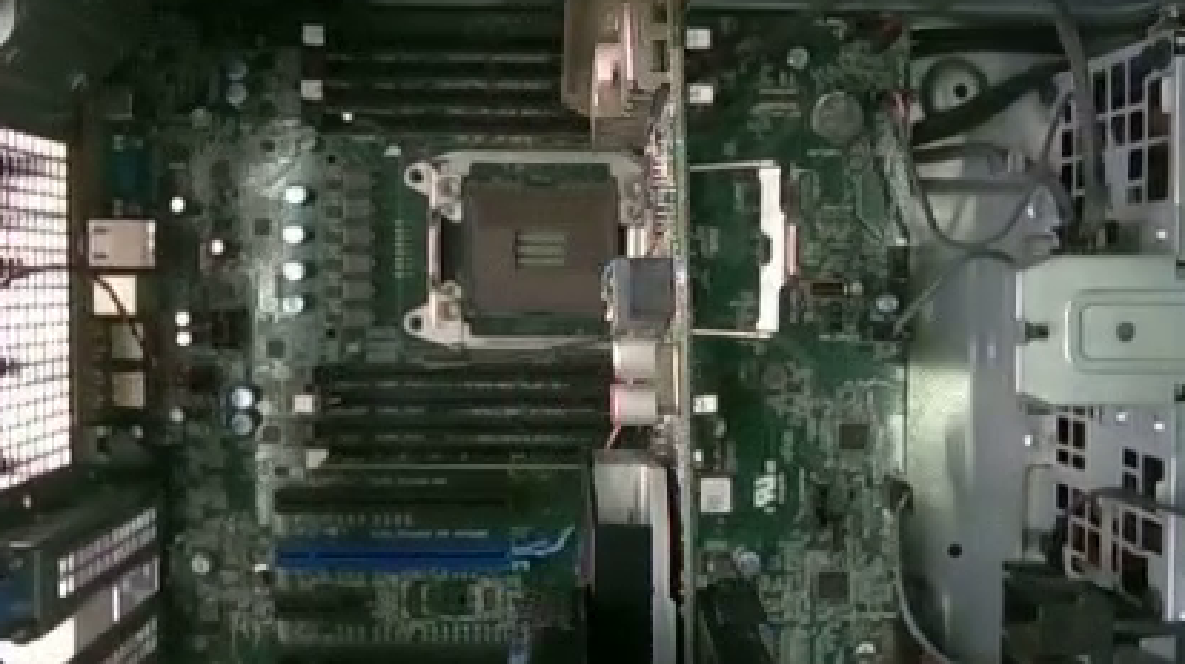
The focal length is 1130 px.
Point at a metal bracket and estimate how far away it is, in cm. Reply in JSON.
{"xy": [1117, 333], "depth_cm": 35.8}
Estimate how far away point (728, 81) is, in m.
0.432
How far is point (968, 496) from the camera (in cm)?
45.3
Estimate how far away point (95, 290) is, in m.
0.400
